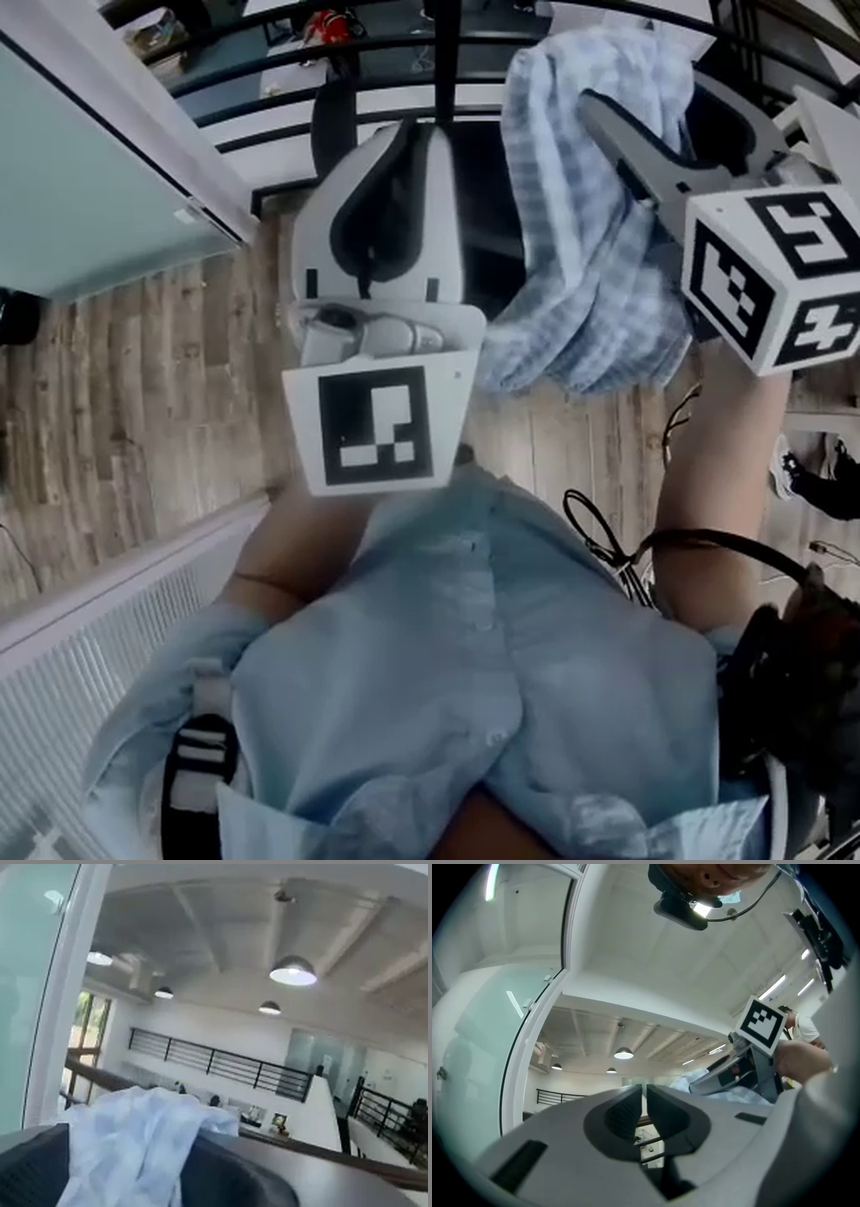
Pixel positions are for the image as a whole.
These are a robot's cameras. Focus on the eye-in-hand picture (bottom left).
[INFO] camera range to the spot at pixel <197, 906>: 3.11 metres
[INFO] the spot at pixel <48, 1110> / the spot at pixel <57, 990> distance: 0.59 metres
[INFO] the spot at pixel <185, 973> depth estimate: 5.71 metres
